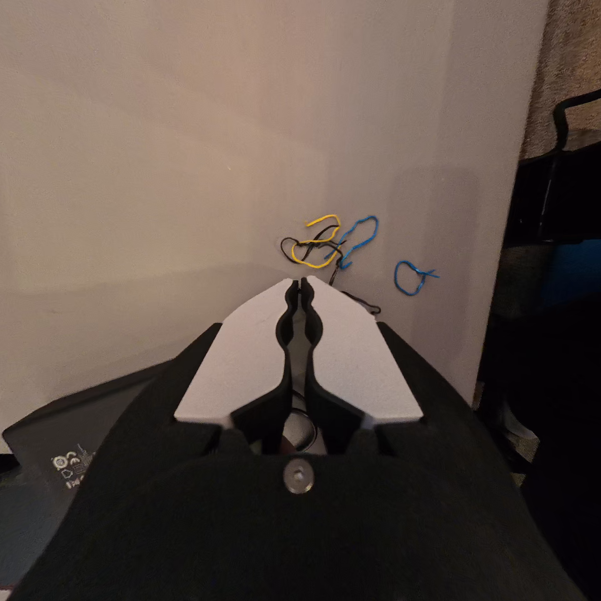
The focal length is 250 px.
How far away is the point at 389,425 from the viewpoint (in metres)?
0.062

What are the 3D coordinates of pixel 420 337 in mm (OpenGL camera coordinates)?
(79, -24, -166)

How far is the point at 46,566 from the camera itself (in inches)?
1.64

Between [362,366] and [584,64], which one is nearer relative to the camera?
[362,366]

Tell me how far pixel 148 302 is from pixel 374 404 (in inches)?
5.60

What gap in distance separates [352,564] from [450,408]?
0.042 m

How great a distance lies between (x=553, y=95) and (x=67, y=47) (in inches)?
48.10

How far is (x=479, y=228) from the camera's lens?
15.4cm

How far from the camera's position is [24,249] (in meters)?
0.142

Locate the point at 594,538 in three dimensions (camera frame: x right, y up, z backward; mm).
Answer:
(327, -265, -281)

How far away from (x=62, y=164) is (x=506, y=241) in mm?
357

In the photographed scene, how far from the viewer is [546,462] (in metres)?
0.360

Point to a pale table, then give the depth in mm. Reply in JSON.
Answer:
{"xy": [162, 162], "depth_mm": 138}

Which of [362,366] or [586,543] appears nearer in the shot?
[362,366]

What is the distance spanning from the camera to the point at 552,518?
13.25 inches

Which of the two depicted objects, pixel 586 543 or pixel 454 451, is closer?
pixel 454 451

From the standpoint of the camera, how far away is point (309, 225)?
0.486 feet

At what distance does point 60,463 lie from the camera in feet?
0.461
